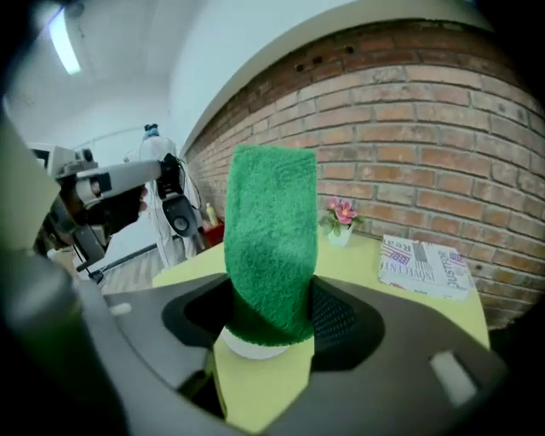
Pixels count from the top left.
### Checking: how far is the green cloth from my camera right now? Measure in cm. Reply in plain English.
The green cloth lies at roughly 7.7 centimetres from the camera.

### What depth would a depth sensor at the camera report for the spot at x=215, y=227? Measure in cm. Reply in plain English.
In this image, the depth of the spot at x=215, y=227 is roughly 120.7 centimetres.

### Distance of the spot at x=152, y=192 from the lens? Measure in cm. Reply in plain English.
From where the picture was taken, the spot at x=152, y=192 is about 104.3 centimetres away.

